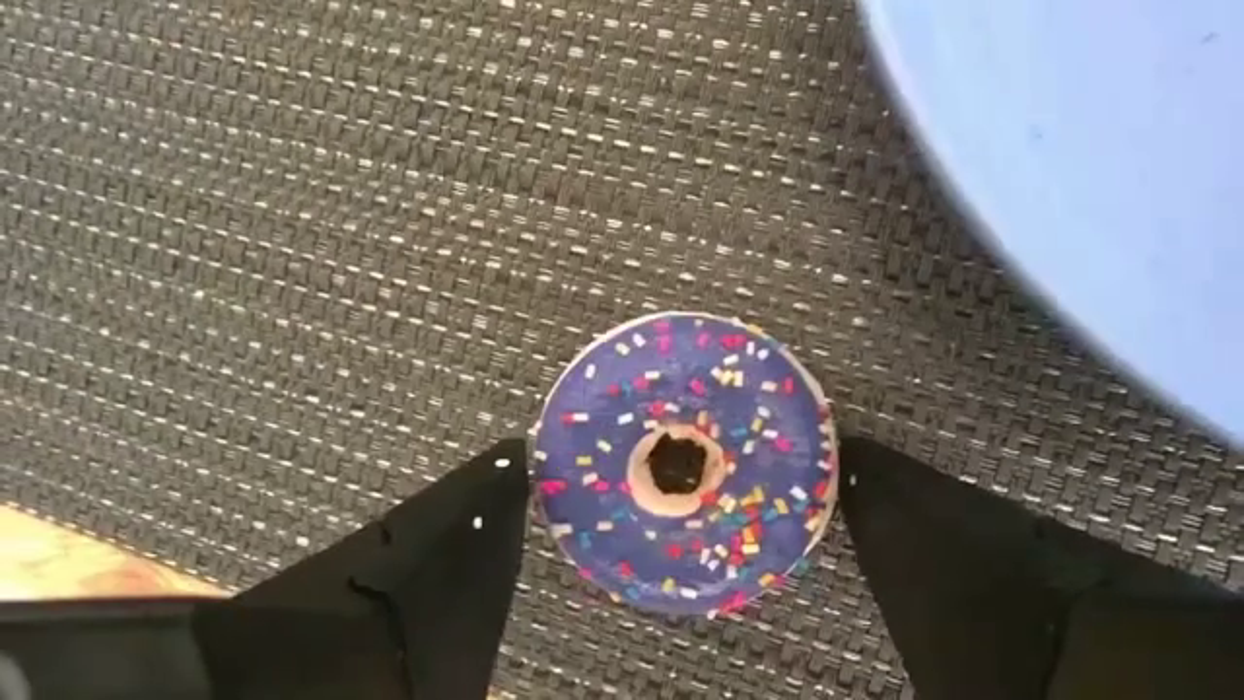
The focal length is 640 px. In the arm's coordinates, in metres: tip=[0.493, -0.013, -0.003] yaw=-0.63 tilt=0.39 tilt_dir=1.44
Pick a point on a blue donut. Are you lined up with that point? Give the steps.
Blue donut: pixel (685, 463)
Where the gripper would land: (683, 462)
Offset right in the picture ≈ 0.001 m
Offset up in the picture ≈ 0.002 m
Picture right, in the arm's axes = (cos(yaw), sin(yaw)) = (cos(-0.63), sin(-0.63)) = (0.808, -0.589)
Picture up, in the arm's axes = (-sin(yaw), cos(yaw)) = (0.589, 0.808)
Move = offset right · picture right + offset up · picture up = 0.001 · (0.808, -0.589) + 0.002 · (0.589, 0.808) = (0.002, 0.001) m
Goal = tip + move = (0.493, -0.013) + (0.002, 0.001) = (0.495, -0.012) m
Distance to move = √(0.002² + 0.001²) = 0.002 m
Lined up (within 0.02 m)? 0.002 < 0.02, so yes
